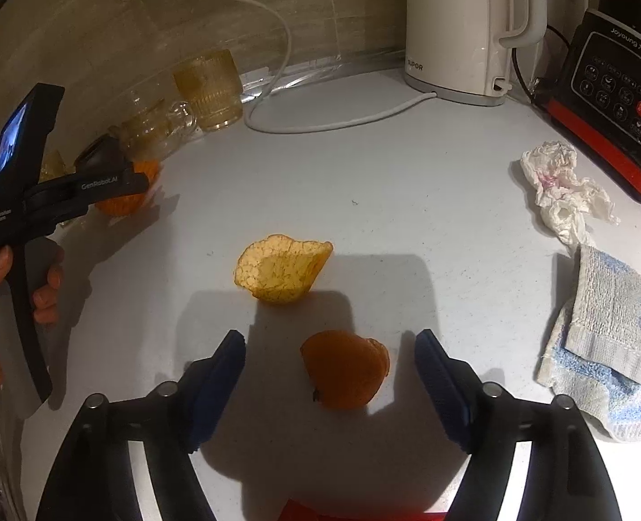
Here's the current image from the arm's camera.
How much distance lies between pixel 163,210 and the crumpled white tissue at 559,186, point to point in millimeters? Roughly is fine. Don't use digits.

three hundred twenty millimetres

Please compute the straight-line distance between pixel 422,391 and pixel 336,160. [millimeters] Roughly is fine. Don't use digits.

one hundred seventy-seven millimetres

